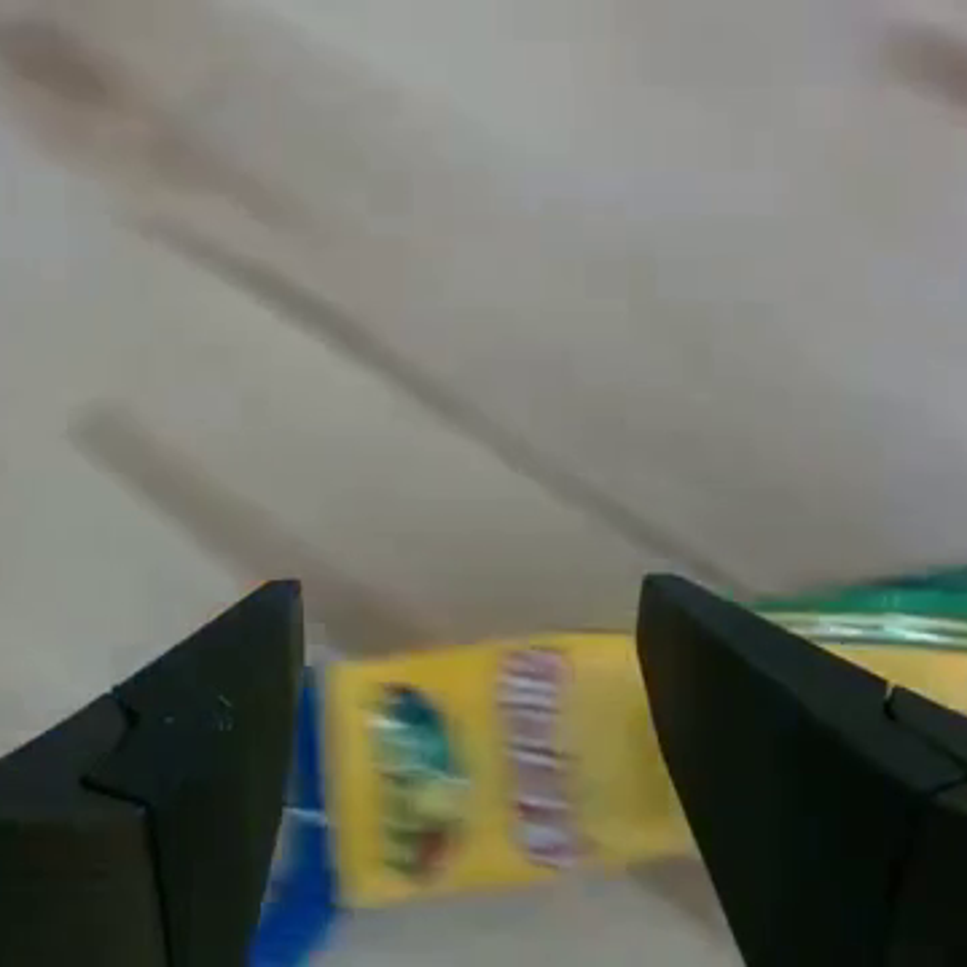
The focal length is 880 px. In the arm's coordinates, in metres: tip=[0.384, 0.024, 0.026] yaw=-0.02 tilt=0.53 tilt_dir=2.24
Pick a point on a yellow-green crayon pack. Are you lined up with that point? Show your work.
Yellow-green crayon pack: at (492, 756)
Spot straight below the gripper: (553, 598)
Error right in the picture ≈ -0.006 m
Error up in the picture ≈ -0.020 m
Picture right, in the arm's axes = (cos(yaw), sin(yaw)) = (cos(-0.02), sin(-0.02)) = (1.000, -0.020)
Picture up, in the arm's axes = (-sin(yaw), cos(yaw)) = (0.020, 1.000)
Move = error right · picture right + error up · picture up = -0.006 · (1.000, -0.020) + (-0.020) · (0.020, 1.000) = (-0.006, -0.020) m
New position = tip + move = (0.384, 0.024) + (-0.006, -0.020) = (0.378, 0.004) m
Length of the move = √((-0.006)² + (-0.020)²) = 0.021 m
Lined up (within 0.02 m)? 0.021 ≥ 0.02, so no
